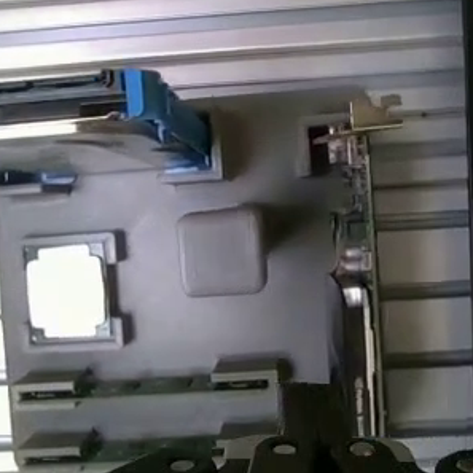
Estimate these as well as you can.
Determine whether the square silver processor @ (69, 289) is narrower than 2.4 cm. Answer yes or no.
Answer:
No
